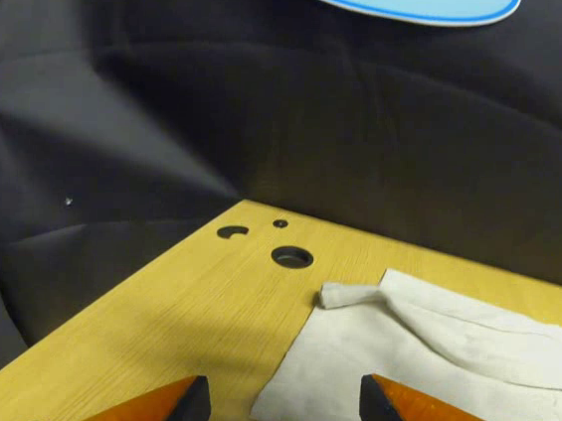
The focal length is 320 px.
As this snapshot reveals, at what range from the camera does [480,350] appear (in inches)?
9.21

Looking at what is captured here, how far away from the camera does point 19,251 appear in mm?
412

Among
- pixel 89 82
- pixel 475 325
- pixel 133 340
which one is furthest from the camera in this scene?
pixel 89 82

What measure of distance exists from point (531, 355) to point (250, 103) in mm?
479

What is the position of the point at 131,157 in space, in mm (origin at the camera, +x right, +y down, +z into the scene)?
(-239, -102, 468)

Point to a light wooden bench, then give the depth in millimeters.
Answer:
[170,322], 249 millimeters

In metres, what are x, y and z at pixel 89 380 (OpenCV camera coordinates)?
(-0.136, 0.130, 0.162)

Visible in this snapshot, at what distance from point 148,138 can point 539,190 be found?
56.6 centimetres

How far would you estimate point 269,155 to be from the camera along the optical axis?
45.0 cm

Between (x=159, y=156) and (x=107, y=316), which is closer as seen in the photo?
(x=107, y=316)

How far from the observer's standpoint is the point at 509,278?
383 mm

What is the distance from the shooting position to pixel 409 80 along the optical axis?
30.8cm

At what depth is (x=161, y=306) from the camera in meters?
0.268

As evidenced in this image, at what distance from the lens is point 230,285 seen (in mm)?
323

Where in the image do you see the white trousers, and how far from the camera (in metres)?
(447, 361), 0.224 metres

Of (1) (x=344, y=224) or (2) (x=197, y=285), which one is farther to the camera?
(1) (x=344, y=224)

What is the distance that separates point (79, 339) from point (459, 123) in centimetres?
44.7

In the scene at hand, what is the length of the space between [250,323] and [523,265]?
421 millimetres

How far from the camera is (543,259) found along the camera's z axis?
358 mm
